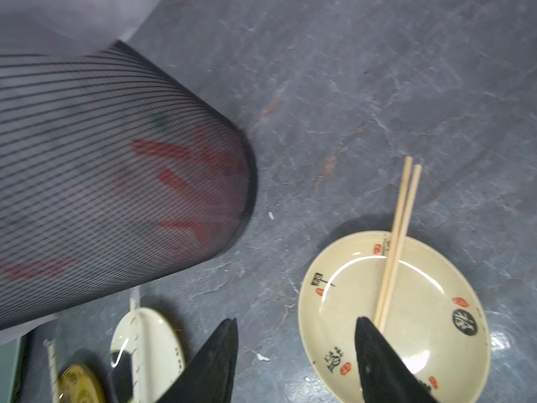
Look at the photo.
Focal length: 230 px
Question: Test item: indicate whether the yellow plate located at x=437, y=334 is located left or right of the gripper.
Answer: right

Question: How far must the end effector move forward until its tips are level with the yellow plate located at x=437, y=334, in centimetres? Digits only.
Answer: 5.9

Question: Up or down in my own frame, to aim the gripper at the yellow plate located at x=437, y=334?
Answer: down

